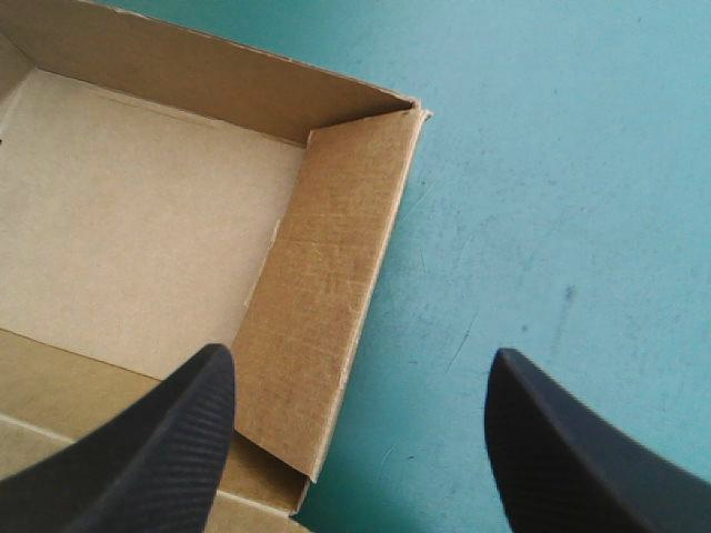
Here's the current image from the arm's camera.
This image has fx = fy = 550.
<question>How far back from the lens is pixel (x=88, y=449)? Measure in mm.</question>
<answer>78 millimetres or so.</answer>
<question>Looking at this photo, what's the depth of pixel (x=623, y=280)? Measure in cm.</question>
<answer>Maybe 35.9 centimetres.</answer>
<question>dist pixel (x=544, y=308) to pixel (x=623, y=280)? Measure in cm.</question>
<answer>Just about 5.5 centimetres.</answer>
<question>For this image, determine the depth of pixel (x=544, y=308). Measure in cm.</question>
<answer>The camera is 35.5 centimetres from pixel (x=544, y=308).</answer>
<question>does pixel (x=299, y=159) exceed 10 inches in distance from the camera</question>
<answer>Yes</answer>
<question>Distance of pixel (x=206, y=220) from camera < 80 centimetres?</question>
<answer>Yes</answer>
